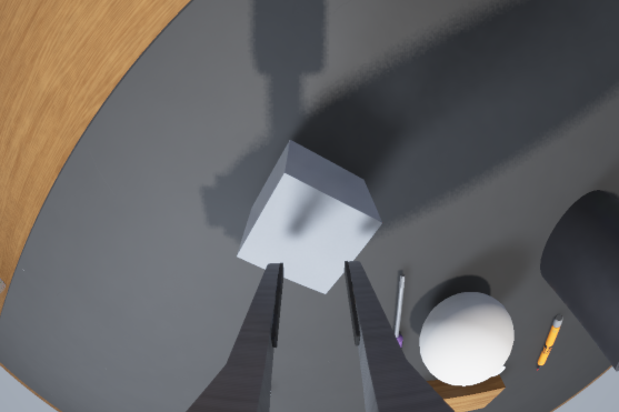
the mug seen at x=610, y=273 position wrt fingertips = 18.4 centimetres to the right, 2.8 centimetres down, 0.6 centimetres back
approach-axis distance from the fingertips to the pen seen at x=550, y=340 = 5.1 centimetres
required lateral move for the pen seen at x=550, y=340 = right
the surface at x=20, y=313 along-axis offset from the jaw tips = 5.3 centimetres
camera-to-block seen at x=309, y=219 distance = 11.9 centimetres
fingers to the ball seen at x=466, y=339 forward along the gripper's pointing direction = 0.7 centimetres
